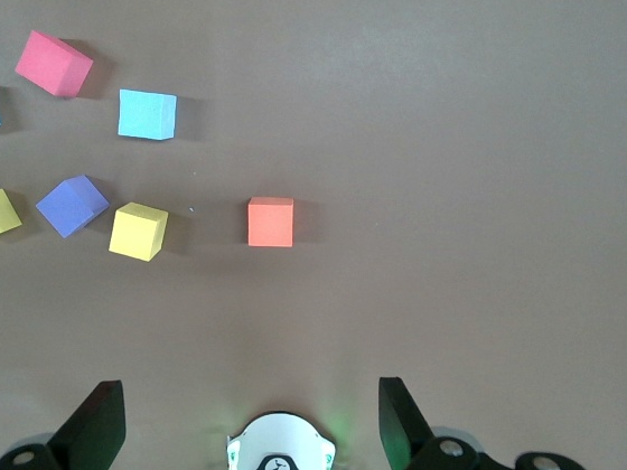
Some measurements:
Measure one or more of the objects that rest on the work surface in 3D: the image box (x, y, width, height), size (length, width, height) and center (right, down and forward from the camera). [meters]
pink cube: [16, 30, 77, 67]; [0.070, 0.065, 0.058]; [-0.344, -0.231, 0.558] m
blue cube: [118, 90, 59, 50]; [0.068, 0.059, 0.059]; [-0.222, -0.166, 0.581] m
orange cube: [249, 197, 45, 50]; [0.062, 0.059, 0.059]; [-0.059, -0.023, 0.627] m
blue cube: [37, 175, 72, 63]; [0.071, 0.064, 0.059]; [-0.344, -0.046, 0.610] m
yellow cube: [109, 203, 59, 59]; [0.070, 0.069, 0.060]; [-0.250, -0.010, 0.623] m

